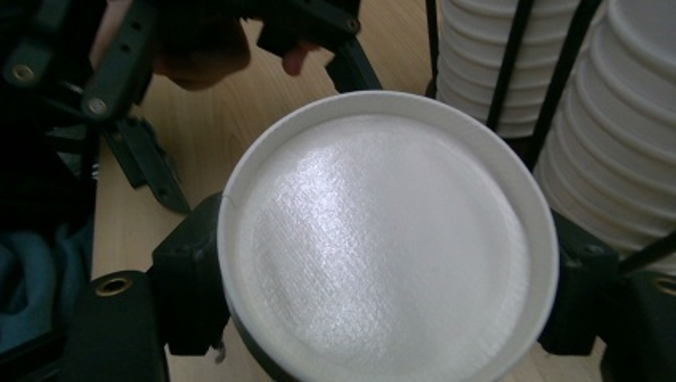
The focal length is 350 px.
1. I want to know how far point (x=523, y=215) is from the camera.
79 mm.
2. camera to point (x=292, y=88) distance pls
Approximately 316 mm.
3. Estimate the camera's range to point (x=356, y=257).
Estimated at 76 mm.
